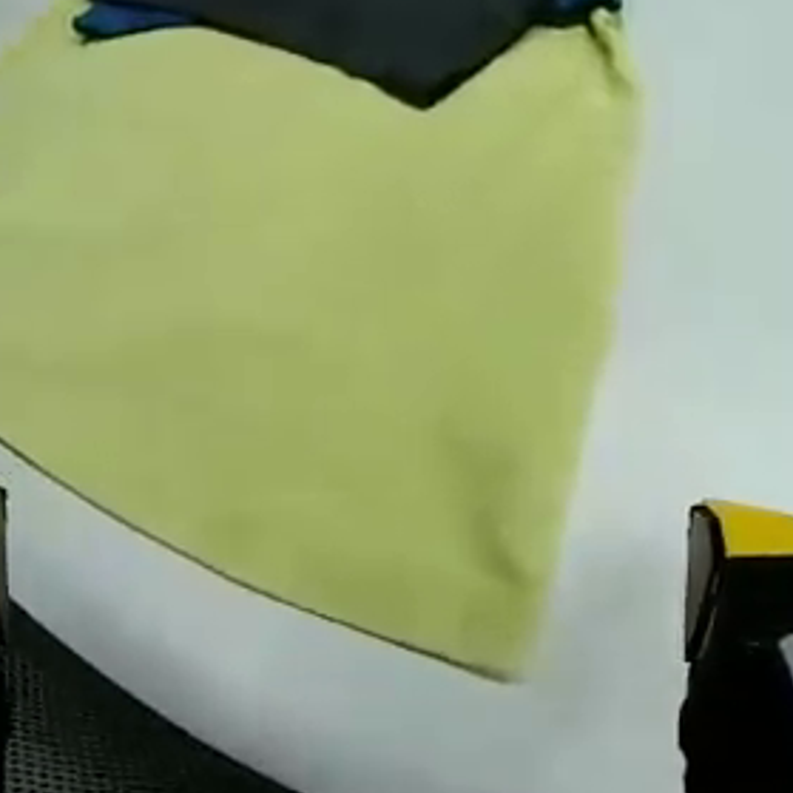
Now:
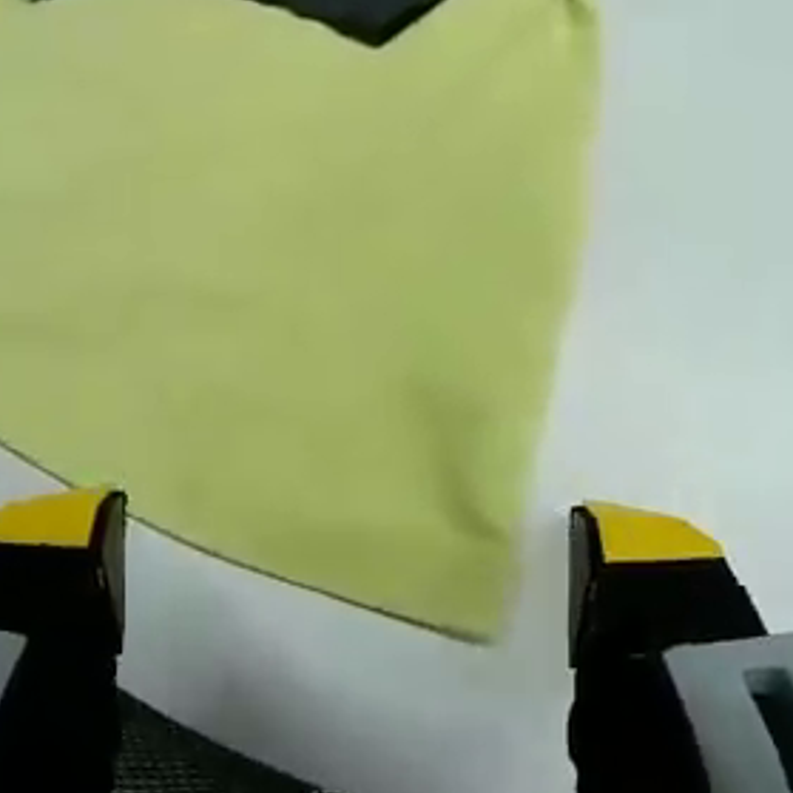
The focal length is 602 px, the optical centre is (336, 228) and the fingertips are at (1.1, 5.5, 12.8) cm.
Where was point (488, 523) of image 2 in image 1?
[518, 567]
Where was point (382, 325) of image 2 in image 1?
[422, 376]
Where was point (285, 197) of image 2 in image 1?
[332, 251]
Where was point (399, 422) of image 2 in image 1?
[433, 467]
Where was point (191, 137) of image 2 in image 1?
[242, 189]
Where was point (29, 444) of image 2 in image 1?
[73, 476]
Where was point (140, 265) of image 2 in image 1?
[188, 309]
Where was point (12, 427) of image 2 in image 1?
[57, 457]
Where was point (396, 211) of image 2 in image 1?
[439, 269]
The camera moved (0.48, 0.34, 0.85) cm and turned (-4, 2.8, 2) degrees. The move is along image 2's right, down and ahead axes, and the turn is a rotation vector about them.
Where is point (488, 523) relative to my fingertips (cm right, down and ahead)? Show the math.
Same point in image 1: (518, 567)
Lens distortion: too large to triangulate
Depth ~ 12.1 cm
Right of the camera ~ 3.4 cm
Down from the camera ~ 6.6 cm
Offset = (right, down, depth) - fingertips = (3.4, 6.6, 12.1) - (1.1, 5.5, 12.8) = (2.3, 1.1, -0.7) cm
Between the fingers? maybe
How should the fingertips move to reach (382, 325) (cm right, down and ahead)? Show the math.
Same point in image 1: (422, 376)
Lens distortion: too large to triangulate
Depth ~ 15.3 cm
Right of the camera = (x - centre x) * depth / focal length = (382 - 336) * 15.3 / 602 = 1.2 cm
Down from the camera = (y - centre y) * depth / focal length = (325 - 228) * 15.3 / 602 = 2.5 cm
Offset = (right, down, depth) - fingertips = (1.2, 2.5, 15.3) - (1.1, 5.5, 12.8) = (0.1, -3.0, 2.5) cm
Between the fingers? no
